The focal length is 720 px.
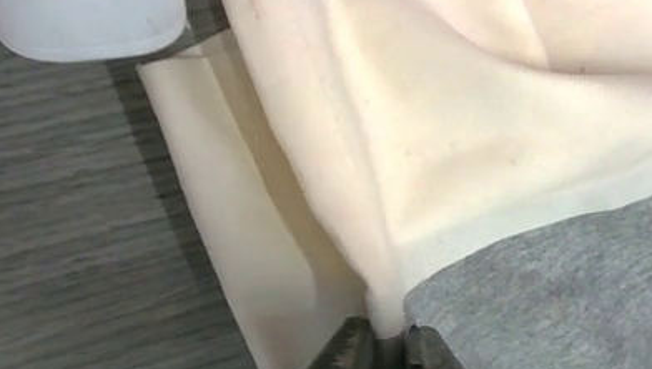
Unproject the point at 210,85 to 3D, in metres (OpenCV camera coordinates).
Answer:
(-0.022, -0.019, 0.143)

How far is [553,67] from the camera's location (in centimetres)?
16.3

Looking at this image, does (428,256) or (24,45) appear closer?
(24,45)

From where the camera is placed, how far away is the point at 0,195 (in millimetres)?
137

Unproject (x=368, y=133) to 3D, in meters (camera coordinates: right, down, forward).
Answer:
(0.009, -0.010, 0.146)

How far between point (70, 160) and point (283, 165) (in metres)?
0.040

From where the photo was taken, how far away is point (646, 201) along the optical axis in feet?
0.544

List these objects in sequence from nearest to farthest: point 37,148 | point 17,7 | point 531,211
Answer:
point 17,7 < point 37,148 < point 531,211

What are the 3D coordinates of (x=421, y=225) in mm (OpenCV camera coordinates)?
(21, 9, 150)

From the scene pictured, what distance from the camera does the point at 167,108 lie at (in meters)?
0.141

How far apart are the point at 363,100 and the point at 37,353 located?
0.261 feet

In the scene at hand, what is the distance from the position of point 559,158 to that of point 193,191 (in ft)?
0.258

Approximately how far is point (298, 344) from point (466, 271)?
0.135ft

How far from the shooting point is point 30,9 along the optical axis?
0.112 meters

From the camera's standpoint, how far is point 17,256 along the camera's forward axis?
0.454ft

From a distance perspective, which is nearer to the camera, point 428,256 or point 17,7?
point 17,7

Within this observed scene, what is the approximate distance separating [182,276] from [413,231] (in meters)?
0.048

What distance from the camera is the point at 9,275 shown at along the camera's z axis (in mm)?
138

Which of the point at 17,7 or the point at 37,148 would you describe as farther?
the point at 37,148

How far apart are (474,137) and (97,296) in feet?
0.272

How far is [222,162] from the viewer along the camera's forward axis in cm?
14.4

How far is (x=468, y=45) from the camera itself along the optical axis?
15.2cm

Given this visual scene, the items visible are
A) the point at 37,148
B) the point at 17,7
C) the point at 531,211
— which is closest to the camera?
the point at 17,7
